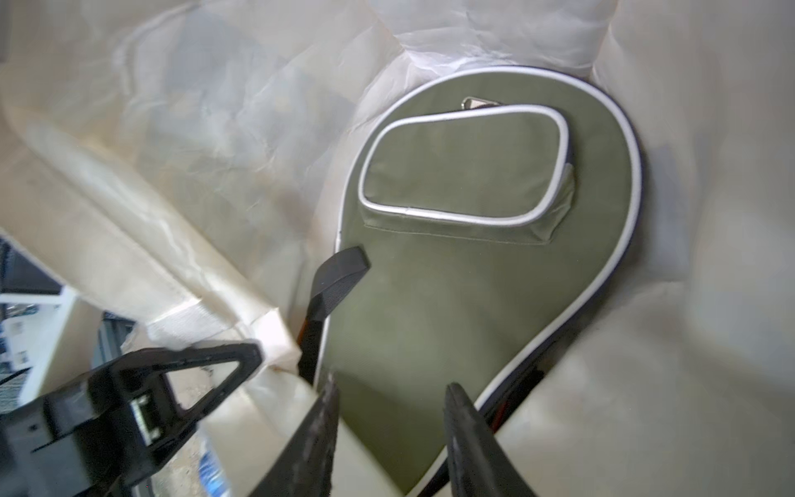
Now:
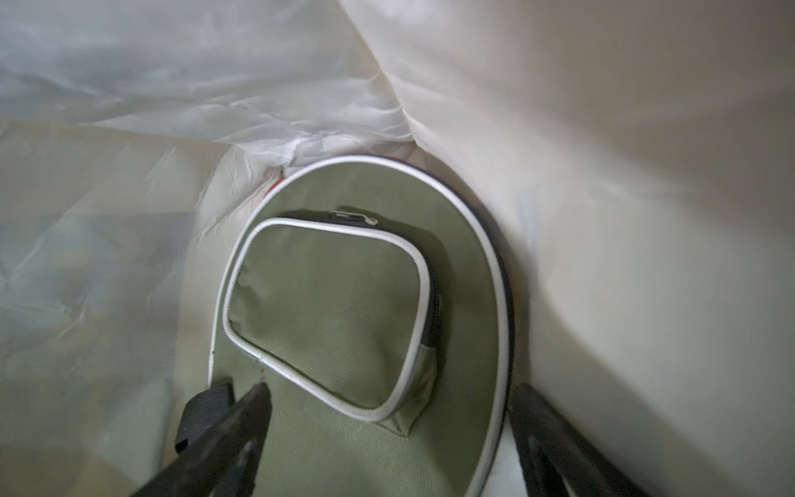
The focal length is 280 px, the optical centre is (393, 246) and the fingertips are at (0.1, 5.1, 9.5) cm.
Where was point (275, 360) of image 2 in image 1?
[418, 209]
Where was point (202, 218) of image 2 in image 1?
[358, 113]
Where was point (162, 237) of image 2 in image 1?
[331, 117]
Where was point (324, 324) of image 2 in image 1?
[465, 176]
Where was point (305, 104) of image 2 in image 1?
[508, 7]
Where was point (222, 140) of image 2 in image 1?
[404, 37]
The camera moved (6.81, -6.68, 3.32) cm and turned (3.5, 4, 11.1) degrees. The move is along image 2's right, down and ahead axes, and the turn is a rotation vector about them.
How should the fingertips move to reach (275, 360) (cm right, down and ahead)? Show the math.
Match in image 1: (418, 209)
Lens distortion: small, but non-square pixels can throw off triangulation
Estimated depth ≈ 14.7 cm
Right of the camera ≈ -6.2 cm
Down from the camera ≈ 5.6 cm
Offset = (right, down, depth) − fingertips = (-6.2, 5.6, 14.7) − (0.1, 5.1, 9.5) = (-6.3, 0.5, 5.2) cm
Would closing now pinch that exact spot? no
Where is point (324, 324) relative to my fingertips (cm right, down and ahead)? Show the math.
Match in image 1: (465, 176)
Lens distortion: small, but non-square pixels can throw off triangulation
Estimated depth ≈ 13.9 cm
Right of the camera ≈ -3.4 cm
Down from the camera ≈ 3.6 cm
Offset = (right, down, depth) − fingertips = (-3.4, 3.6, 13.9) − (0.1, 5.1, 9.5) = (-3.5, -1.5, 4.4) cm
Would closing now pinch that exact spot? no
